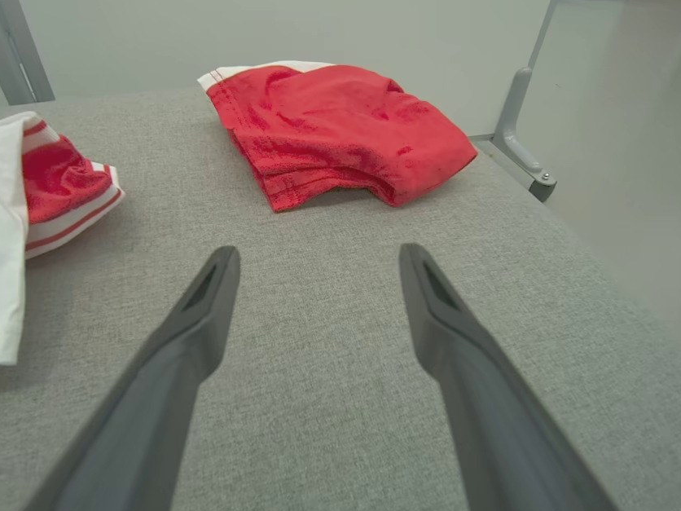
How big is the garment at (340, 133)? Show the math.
True size: about 16.9 cm
Edges: (230, 138), (458, 128)
Size in the image = sqrt((458 - 230)^2 + (138 - 128)^2) = 228 px
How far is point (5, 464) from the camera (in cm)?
15.1
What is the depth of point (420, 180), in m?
0.269
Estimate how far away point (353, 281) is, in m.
0.228
